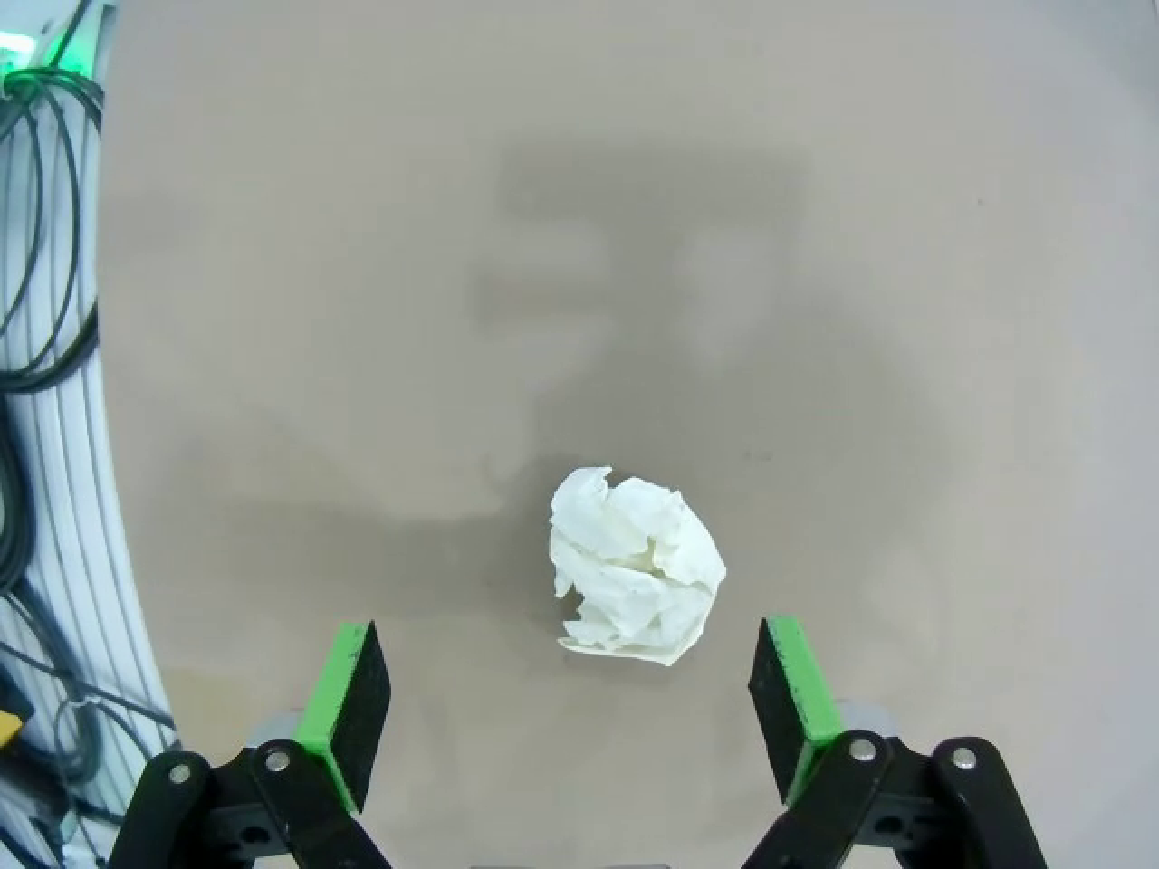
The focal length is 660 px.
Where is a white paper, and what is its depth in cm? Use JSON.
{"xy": [634, 547], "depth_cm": 14.9}
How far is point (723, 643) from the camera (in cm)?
18.5
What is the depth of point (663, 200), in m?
0.16
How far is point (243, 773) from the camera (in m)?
0.09
